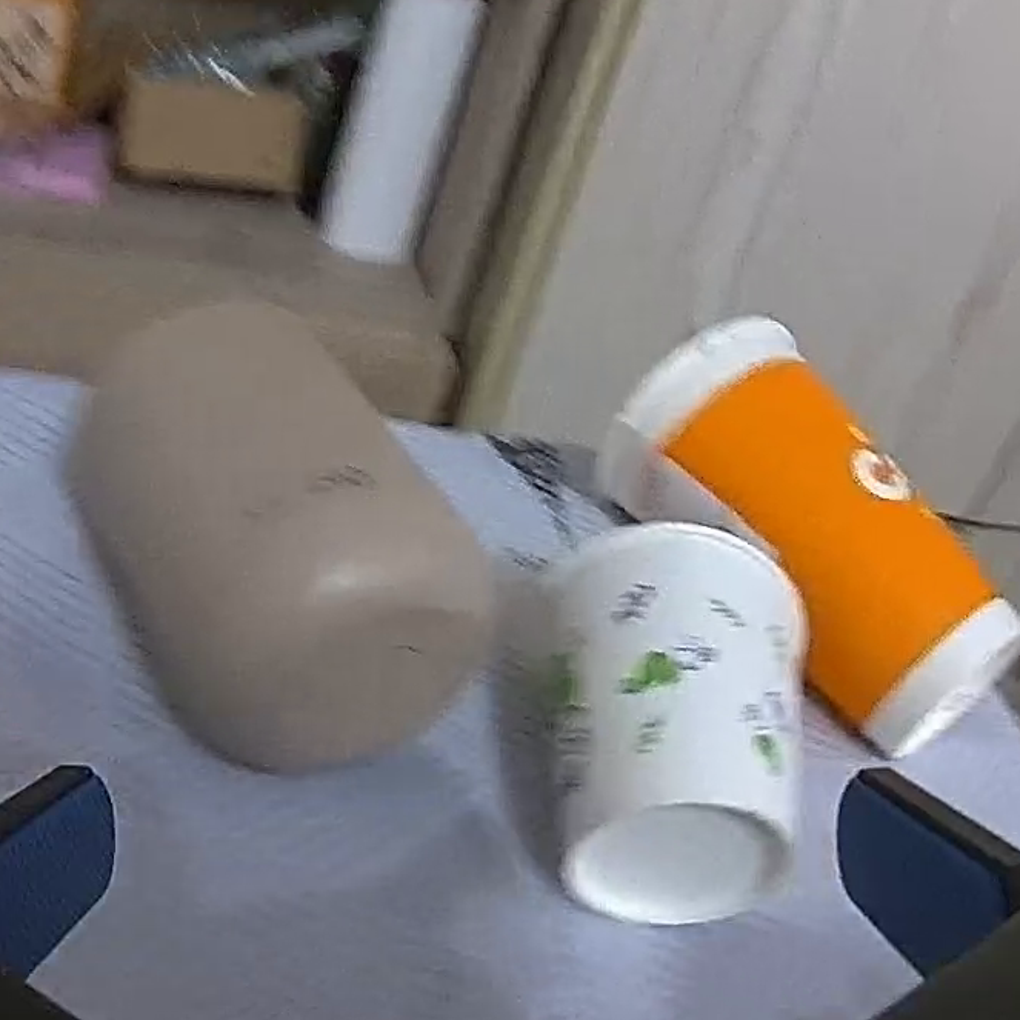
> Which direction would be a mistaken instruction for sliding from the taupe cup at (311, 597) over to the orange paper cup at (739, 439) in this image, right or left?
Left.
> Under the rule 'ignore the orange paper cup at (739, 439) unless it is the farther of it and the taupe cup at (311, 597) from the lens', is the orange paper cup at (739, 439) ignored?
No.
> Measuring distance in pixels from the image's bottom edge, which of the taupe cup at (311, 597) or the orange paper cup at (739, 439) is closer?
The taupe cup.
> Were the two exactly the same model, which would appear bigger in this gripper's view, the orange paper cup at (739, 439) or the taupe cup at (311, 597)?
The taupe cup.
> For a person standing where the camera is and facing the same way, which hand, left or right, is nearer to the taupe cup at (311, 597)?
Left.
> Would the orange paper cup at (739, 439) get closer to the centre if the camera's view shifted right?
Yes.
